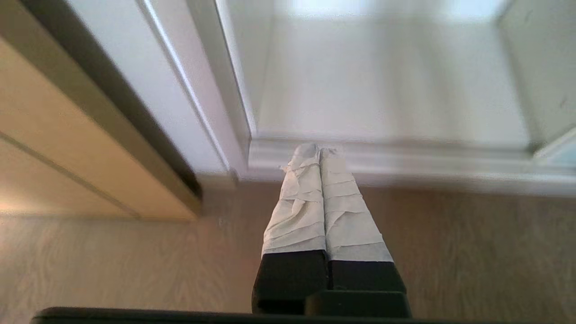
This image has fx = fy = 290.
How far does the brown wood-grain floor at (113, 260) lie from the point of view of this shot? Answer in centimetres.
About 70.9 centimetres
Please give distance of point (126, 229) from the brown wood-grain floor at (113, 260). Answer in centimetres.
About 7.8 centimetres
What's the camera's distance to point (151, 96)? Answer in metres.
About 0.473 metres
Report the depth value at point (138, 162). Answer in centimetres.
About 45.1 centimetres
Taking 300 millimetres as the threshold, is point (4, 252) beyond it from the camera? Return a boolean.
True
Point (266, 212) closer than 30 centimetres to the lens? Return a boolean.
False
